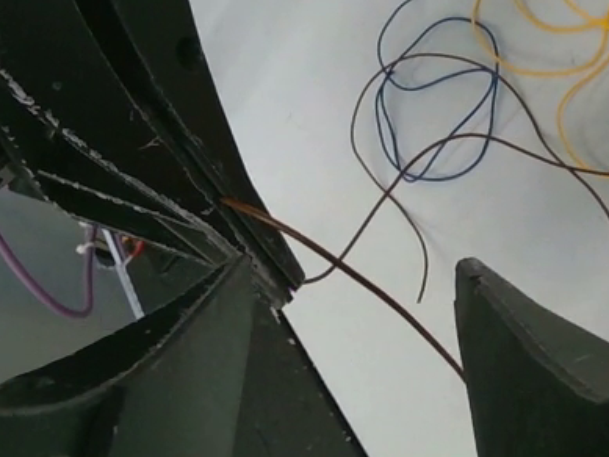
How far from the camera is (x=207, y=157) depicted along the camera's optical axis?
0.542 ft

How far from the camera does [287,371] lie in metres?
0.436

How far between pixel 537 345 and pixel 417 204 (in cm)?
30.4

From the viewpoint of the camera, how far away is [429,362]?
1.199ft

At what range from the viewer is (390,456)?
1.226 ft

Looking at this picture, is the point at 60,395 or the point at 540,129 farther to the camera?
the point at 540,129

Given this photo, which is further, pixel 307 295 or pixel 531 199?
pixel 307 295

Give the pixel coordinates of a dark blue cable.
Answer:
[492,94]

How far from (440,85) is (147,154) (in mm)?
275

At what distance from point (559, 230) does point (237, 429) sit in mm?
272

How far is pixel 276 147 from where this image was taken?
481 millimetres

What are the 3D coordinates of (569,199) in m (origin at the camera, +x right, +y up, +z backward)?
(0.144, 0.016, -0.323)

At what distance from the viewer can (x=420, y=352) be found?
0.370 metres

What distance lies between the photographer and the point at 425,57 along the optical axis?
15.73 inches

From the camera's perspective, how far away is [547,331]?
93mm

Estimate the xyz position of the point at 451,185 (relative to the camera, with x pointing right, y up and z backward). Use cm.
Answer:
(9.1, 2.7, -37.2)

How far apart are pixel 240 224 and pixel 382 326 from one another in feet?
0.771
